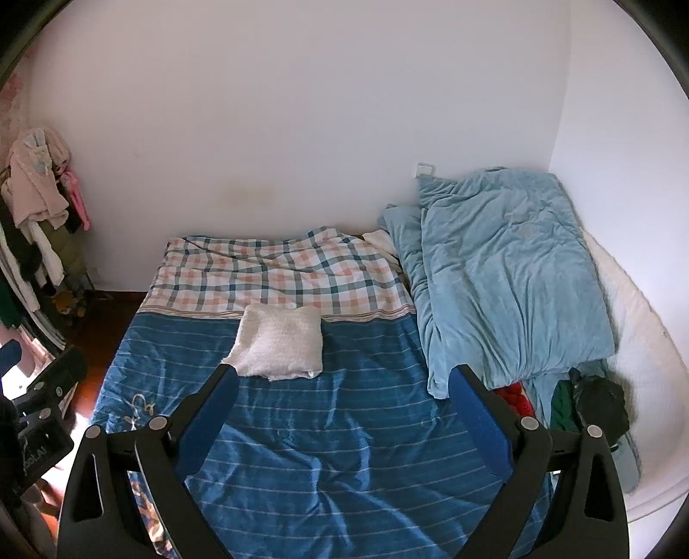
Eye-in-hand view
[request] How wide is the white folded cloth at pixel <280, 346> from the gripper's point of view? Reply in plain English.
[reply] Side to side, the width of the white folded cloth at pixel <280, 346> is about 26.6 centimetres.
[request] The light blue duvet at pixel <504, 275> or the bed at pixel <327, 430>, which one's closer? Reply in plain English.
[reply] The nearer to the camera, of the bed at pixel <327, 430> and the light blue duvet at pixel <504, 275>, is the bed.
